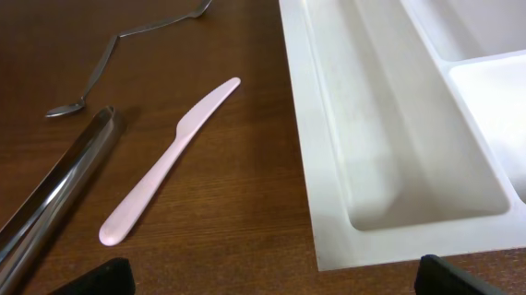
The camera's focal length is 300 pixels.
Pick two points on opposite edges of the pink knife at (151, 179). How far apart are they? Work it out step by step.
Physical size ≈ 16.5 cm
Endpoints: (103, 244), (224, 83)
Size in pixels = √((224 − 103)² + (244 − 83)²) = 201 px
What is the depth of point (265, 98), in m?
0.263
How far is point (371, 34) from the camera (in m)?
0.278
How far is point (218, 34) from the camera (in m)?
0.324
